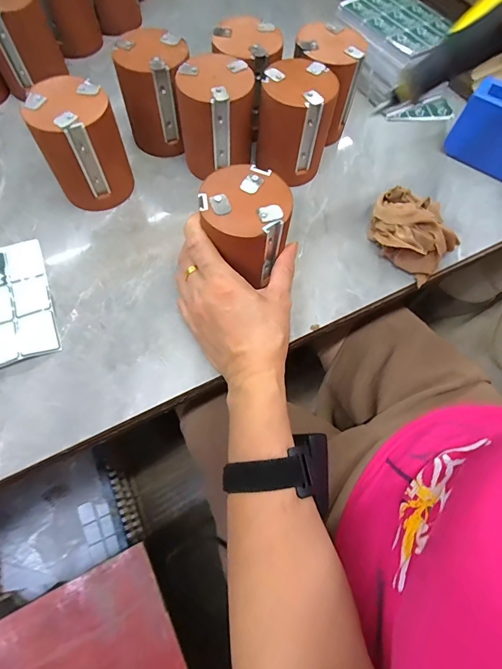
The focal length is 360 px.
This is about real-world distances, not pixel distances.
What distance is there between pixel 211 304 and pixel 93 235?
0.19m

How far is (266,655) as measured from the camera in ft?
0.66

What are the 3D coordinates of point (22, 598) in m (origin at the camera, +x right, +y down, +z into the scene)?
(-0.501, 0.580, 0.789)

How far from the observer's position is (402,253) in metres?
0.38

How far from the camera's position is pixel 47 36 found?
43.7 centimetres

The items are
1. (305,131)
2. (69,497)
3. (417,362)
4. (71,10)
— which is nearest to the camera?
(305,131)

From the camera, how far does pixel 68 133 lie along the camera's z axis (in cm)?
32.1

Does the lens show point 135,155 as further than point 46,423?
Yes

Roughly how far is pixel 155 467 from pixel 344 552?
767 millimetres

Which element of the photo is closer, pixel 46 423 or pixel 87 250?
pixel 46 423

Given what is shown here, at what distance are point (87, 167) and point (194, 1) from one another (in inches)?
18.02

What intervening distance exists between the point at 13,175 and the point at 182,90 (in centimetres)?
22.9

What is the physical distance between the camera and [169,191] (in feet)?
1.38

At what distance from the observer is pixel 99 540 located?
787mm

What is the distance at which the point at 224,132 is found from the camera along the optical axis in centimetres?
37.8

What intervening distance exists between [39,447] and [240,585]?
198mm

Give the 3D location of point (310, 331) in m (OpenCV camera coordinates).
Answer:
(0.061, -0.003, 0.363)

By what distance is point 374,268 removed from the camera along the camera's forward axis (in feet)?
1.31

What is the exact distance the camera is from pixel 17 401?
32.0 cm

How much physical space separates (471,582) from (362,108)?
56.3 cm

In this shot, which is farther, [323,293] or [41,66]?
[41,66]

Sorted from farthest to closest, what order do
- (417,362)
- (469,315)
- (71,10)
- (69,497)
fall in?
(469,315)
(69,497)
(71,10)
(417,362)

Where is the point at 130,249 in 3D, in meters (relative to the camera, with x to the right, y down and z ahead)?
(-0.130, -0.091, 0.387)
